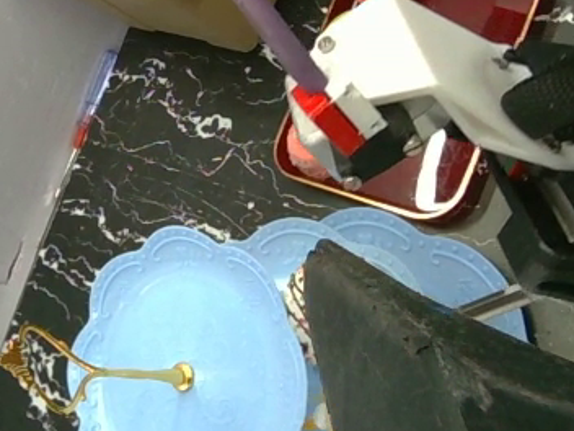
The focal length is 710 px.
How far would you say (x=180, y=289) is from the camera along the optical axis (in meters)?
0.381

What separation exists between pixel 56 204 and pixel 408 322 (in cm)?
73.3

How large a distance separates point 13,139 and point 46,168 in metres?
0.056

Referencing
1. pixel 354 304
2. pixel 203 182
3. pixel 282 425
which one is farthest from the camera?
pixel 203 182

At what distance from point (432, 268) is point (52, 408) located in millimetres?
401

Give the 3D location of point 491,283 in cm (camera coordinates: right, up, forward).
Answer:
(13.0, -4.3, 49.9)

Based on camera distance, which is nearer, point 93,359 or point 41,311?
point 93,359

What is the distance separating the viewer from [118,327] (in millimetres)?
395

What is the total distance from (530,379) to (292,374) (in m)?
0.260

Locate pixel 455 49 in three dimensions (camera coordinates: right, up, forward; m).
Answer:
(0.048, 0.048, 0.214)

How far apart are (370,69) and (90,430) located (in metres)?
0.276

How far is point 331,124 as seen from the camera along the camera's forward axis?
0.205 m

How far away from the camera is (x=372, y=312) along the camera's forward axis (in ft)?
0.361

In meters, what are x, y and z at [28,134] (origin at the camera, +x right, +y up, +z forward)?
(-0.288, 0.089, 0.751)

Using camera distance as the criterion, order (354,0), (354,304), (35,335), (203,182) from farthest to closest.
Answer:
(35,335) > (203,182) > (354,0) > (354,304)

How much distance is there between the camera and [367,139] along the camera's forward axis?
0.204 meters

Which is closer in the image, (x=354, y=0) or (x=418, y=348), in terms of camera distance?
(x=418, y=348)

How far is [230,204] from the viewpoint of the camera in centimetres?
64.7

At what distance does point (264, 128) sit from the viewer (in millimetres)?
649

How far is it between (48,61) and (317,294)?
2.251ft

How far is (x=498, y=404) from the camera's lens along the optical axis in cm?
7.5

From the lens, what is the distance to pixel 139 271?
394 millimetres

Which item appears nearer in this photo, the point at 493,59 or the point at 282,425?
the point at 493,59
